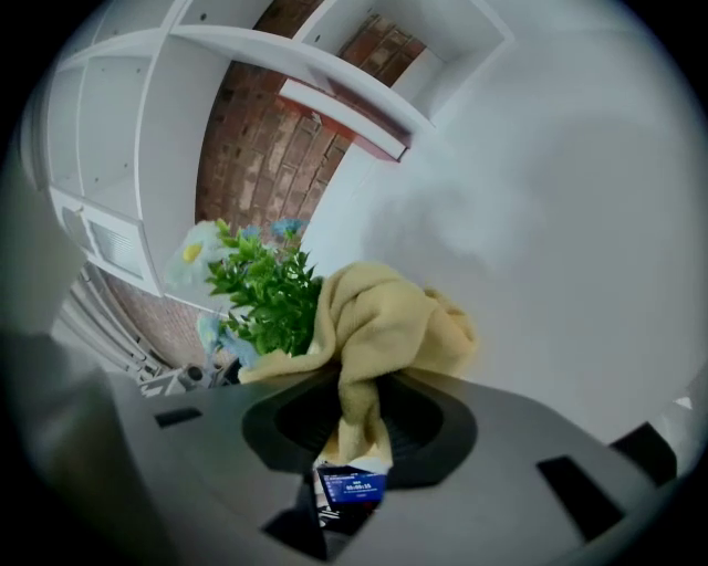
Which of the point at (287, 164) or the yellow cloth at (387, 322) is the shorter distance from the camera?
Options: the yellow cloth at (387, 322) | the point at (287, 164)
the yellow cloth at (387, 322)
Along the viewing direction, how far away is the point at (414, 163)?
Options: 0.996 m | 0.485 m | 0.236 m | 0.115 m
0.236 m
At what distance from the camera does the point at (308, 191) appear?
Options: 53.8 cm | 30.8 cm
53.8 cm
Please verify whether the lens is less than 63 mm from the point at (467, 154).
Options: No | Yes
No
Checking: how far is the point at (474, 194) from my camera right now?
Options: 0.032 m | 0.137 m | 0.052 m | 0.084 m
0.137 m
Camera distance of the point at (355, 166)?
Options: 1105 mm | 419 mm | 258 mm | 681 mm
419 mm
